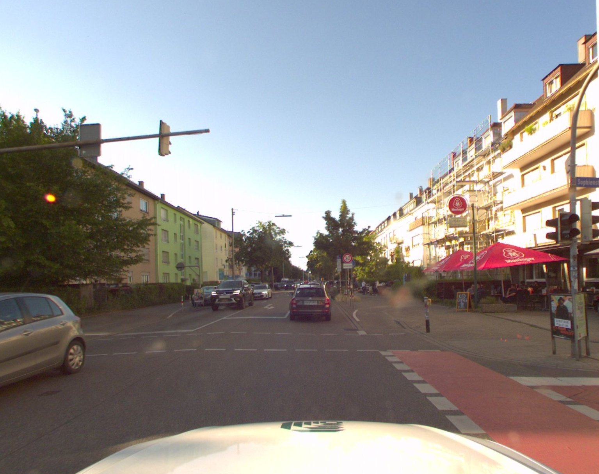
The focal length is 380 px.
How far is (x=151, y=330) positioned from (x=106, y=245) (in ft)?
24.8

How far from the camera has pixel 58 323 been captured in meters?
6.41

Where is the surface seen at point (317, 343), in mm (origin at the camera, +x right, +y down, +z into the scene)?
(462, 2655, 9316)

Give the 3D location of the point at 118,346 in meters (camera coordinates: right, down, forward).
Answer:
(-4.64, 2.78, 9.59)

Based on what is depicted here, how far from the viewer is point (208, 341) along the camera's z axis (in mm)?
9623

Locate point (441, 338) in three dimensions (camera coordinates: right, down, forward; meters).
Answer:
(3.95, 2.76, 10.15)

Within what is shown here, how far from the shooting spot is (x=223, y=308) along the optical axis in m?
23.5

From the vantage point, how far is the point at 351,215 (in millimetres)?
28194

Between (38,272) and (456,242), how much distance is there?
29.7 m

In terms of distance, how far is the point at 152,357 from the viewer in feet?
25.1

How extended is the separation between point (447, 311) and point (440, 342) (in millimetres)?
7549

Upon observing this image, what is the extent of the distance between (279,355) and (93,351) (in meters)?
3.66

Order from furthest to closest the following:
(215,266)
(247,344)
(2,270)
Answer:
(215,266)
(2,270)
(247,344)

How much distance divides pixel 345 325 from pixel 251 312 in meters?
6.52

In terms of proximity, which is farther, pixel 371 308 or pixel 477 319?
pixel 371 308

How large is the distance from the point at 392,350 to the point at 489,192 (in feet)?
86.0

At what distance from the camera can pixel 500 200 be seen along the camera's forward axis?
1044 inches

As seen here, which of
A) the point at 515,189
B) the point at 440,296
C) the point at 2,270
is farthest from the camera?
the point at 515,189

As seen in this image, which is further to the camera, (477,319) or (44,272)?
(44,272)

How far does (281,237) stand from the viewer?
58.2 metres

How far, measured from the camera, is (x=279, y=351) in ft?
26.7

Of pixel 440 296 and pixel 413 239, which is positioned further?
pixel 413 239

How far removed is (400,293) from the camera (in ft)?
92.0
